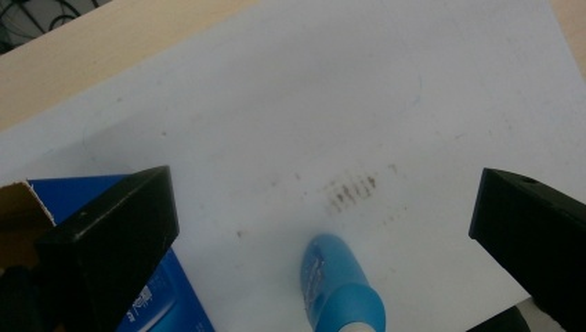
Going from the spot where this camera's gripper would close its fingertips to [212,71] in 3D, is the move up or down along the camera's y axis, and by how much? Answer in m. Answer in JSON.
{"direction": "up", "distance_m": 0.120}

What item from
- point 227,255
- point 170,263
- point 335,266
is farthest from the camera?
point 227,255

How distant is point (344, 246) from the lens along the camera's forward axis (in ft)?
1.122

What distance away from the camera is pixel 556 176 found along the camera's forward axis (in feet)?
1.293

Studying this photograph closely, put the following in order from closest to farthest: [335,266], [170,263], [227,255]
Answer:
[335,266]
[170,263]
[227,255]

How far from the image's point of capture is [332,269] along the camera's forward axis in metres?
0.272

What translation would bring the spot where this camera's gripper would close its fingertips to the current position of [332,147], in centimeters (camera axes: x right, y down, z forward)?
(4.0, -2.6, 26.9)

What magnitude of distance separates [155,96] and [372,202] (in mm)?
304

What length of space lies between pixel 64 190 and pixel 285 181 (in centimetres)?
22.4

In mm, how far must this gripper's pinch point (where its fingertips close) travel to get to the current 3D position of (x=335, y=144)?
274

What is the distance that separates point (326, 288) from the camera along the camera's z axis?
0.803ft

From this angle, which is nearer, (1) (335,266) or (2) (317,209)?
(1) (335,266)

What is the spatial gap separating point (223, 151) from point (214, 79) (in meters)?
0.090

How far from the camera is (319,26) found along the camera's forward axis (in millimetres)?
375

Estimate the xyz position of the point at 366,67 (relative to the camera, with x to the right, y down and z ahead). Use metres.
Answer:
(0.093, -0.125, 0.379)

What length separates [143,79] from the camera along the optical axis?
369 millimetres

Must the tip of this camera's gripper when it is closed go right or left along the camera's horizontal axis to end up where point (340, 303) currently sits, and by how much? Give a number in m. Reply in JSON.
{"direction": "right", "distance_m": 0.026}

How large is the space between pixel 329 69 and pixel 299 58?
41 mm

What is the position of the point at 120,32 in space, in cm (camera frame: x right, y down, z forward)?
(-21.3, -16.5, 36.7)

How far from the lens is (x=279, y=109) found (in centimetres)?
37.6

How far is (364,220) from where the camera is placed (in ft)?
1.264

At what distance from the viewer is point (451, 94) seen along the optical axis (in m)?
0.384

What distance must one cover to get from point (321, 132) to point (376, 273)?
0.643 feet

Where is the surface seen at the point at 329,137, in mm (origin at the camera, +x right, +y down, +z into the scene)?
(46, -36, 380)

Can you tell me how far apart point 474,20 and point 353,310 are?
1.267 ft

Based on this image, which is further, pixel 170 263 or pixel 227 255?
pixel 227 255
